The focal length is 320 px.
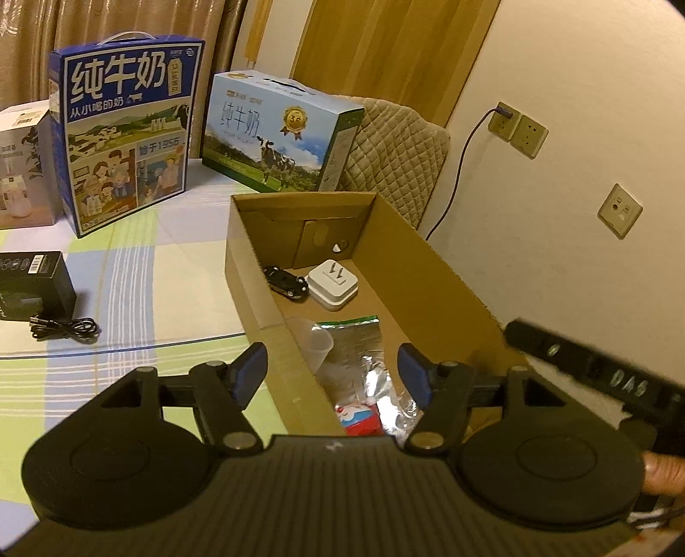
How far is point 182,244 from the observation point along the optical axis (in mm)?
438

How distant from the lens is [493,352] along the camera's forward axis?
0.311 metres

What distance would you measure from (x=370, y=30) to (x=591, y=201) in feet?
2.028

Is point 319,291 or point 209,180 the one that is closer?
point 319,291

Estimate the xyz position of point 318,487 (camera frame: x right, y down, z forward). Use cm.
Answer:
(-0.3, 3.8, 4.7)

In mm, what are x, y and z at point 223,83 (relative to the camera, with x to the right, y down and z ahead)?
(-204, -349, 493)

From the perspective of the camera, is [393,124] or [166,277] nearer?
[166,277]

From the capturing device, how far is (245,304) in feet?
1.094

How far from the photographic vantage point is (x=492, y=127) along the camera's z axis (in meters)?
0.716

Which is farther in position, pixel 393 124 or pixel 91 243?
pixel 393 124

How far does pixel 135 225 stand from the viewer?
1.419 ft

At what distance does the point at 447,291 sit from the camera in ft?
1.189

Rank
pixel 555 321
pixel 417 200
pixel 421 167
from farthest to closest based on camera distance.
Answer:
pixel 417 200 → pixel 421 167 → pixel 555 321

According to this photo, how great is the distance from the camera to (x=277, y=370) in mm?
273

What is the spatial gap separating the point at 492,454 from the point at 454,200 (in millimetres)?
916

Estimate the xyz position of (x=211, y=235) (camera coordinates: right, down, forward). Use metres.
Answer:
(-0.191, -0.057, 0.470)

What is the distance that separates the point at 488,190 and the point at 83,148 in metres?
0.881

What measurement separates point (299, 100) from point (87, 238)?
0.401 meters

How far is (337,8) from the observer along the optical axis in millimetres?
498

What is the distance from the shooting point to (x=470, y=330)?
0.337 meters

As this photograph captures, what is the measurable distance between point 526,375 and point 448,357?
31.1 centimetres

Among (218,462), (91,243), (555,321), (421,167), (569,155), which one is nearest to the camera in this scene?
(218,462)

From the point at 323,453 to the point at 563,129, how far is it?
814 mm
